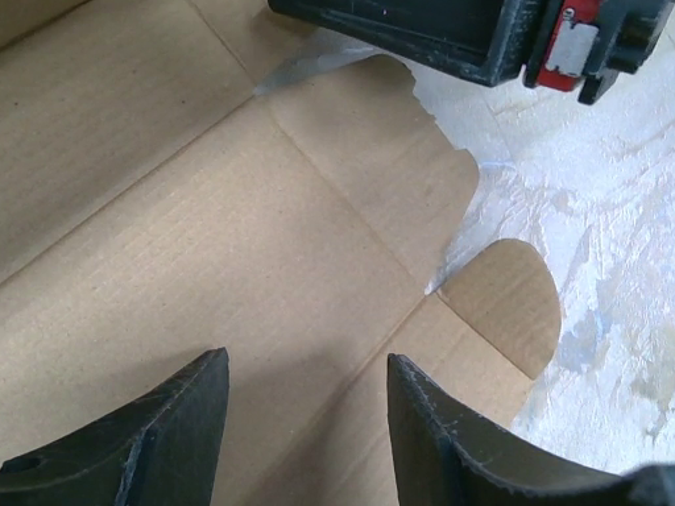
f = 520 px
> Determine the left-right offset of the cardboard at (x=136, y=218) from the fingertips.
4.9cm left
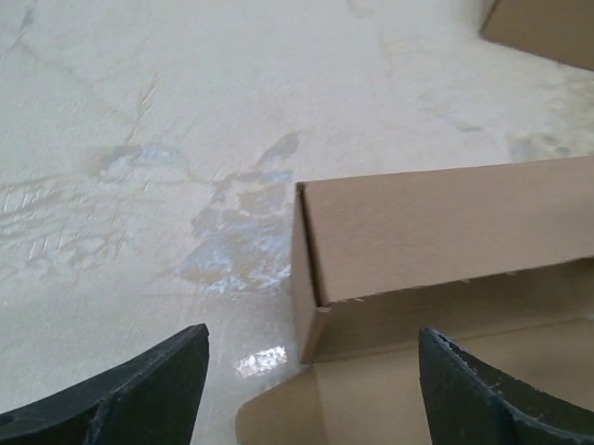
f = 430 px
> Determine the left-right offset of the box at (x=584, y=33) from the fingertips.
19.4cm right
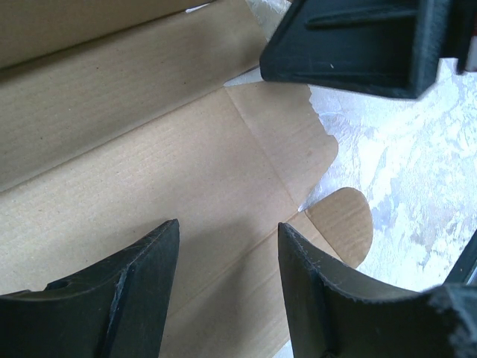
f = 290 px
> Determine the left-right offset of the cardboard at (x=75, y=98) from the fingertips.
7.5cm left
